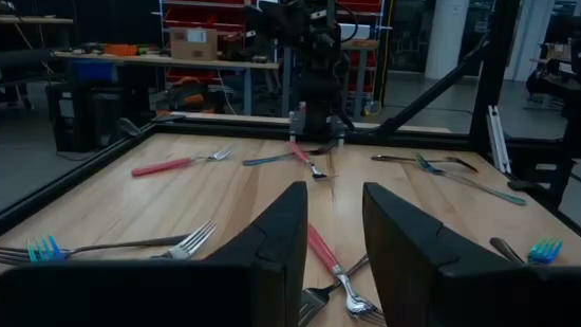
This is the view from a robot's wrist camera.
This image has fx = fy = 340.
[request] For alignment with the blue fork @ <45, 253>, would you move the gripper left or right?
[reply] left
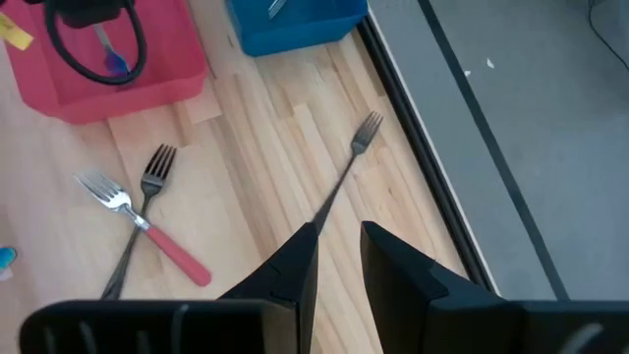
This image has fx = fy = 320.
[request] For alignment with the dark metal fork @ <366, 133>, would you move the gripper left or right?
[reply] right
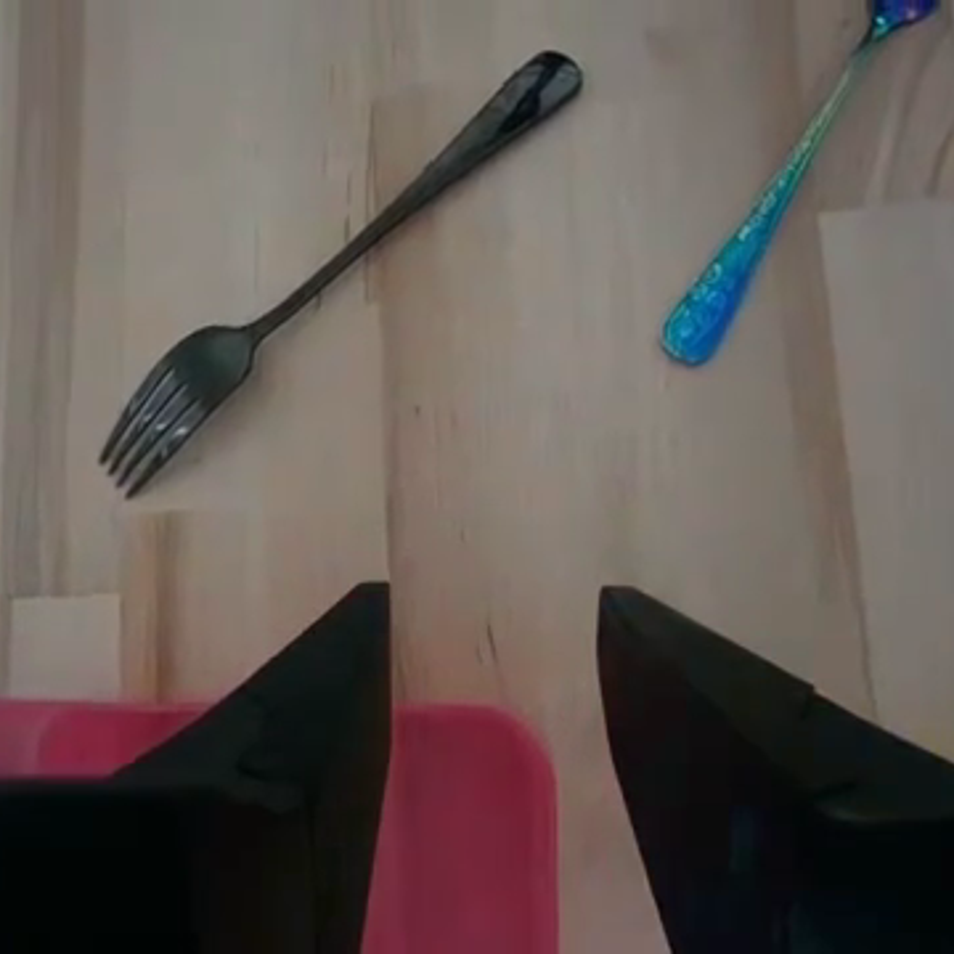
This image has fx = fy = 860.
[request] For alignment with the dark fork @ <186, 385>, would you move the gripper left or right?
[reply] left
